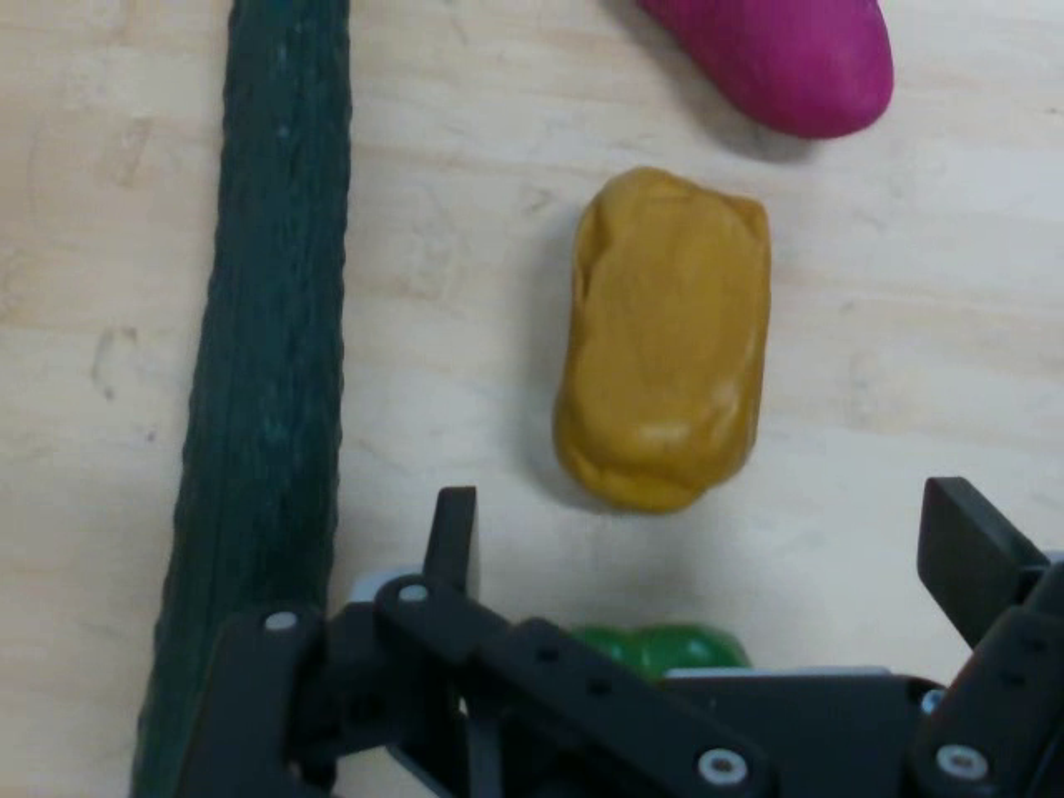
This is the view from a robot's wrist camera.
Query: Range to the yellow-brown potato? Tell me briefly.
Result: 24.6 centimetres.
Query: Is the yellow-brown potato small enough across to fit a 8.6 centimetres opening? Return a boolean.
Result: True
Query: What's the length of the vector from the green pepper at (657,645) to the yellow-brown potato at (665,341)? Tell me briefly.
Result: Roughly 7.3 centimetres in a straight line.
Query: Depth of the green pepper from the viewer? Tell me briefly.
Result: About 22.2 centimetres.
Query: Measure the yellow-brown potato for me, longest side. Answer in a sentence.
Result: I'd say 8.6 centimetres.
